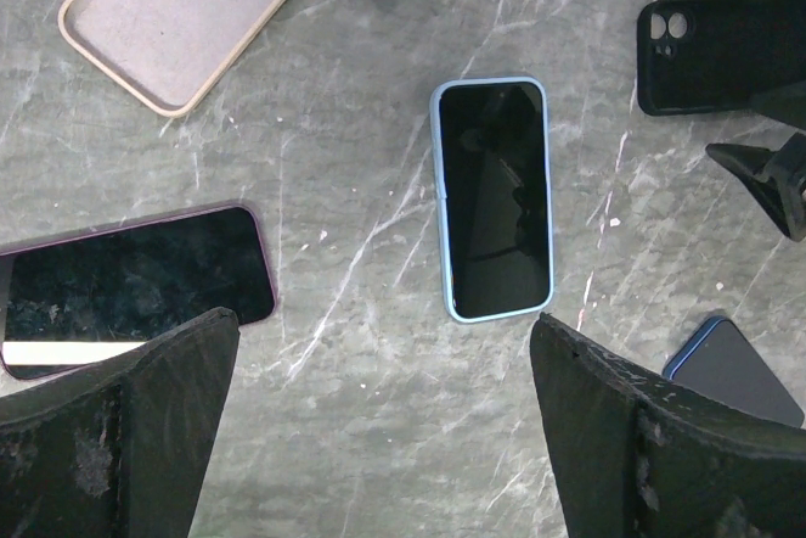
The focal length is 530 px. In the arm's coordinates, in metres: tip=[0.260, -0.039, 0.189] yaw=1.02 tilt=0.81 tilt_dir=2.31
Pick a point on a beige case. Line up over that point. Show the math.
Beige case: at (163, 21)
Where the gripper would land: (313, 253)
Offset right in the image ≈ -0.079 m
Offset up in the image ≈ 0.126 m
Image right, in the arm's axes = (cos(yaw), sin(yaw)) = (cos(1.02), sin(1.02)) = (0.523, 0.852)
Image up, in the arm's axes = (-sin(yaw), cos(yaw)) = (-0.852, 0.523)
Move = offset right * image right + offset up * image up = -0.079 * (0.523, 0.852) + 0.126 * (-0.852, 0.523) = (-0.149, -0.001) m
Target = tip + move = (0.260, -0.039) + (-0.149, -0.001) = (0.111, -0.040) m
Distance to move = sqrt((-0.149)^2 + (-0.001)^2) = 0.149 m
Lined up to begin with (within 0.02 m)? 0.149 >= 0.02, so no
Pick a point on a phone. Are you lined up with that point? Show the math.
Phone: at (489, 112)
Where the gripper would land: (313, 253)
Offset right in the image ≈ 0.106 m
Offset up in the image ≈ 0.087 m
Image right, in the arm's axes = (cos(yaw), sin(yaw)) = (cos(1.02), sin(1.02)) = (0.523, 0.852)
Image up, in the arm's axes = (-sin(yaw), cos(yaw)) = (-0.852, 0.523)
Move = offset right * image right + offset up * image up = 0.106 * (0.523, 0.852) + 0.087 * (-0.852, 0.523) = (-0.019, 0.136) m
Target = tip + move = (0.260, -0.039) + (-0.019, 0.136) = (0.241, 0.097) m
Distance to move = sqrt((-0.019)^2 + 0.136^2) = 0.137 m
Lined up (within 0.02 m)? 0.137 >= 0.02, so no
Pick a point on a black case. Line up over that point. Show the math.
Black case: at (743, 54)
Where the gripper would land: (313, 253)
Offset right in the image ≈ 0.305 m
Offset up in the image ≈ 0.138 m
Image right, in the arm's axes = (cos(yaw), sin(yaw)) = (cos(1.02), sin(1.02)) = (0.523, 0.852)
Image up, in the arm's axes = (-sin(yaw), cos(yaw)) = (-0.852, 0.523)
Move = offset right * image right + offset up * image up = 0.305 * (0.523, 0.852) + 0.138 * (-0.852, 0.523) = (0.042, 0.332) m
Target = tip + move = (0.260, -0.039) + (0.042, 0.332) = (0.302, 0.293) m
Distance to move = sqrt(0.042^2 + 0.332^2) = 0.335 m
Lined up to begin with (within 0.02 m)? 0.335 >= 0.02, so no
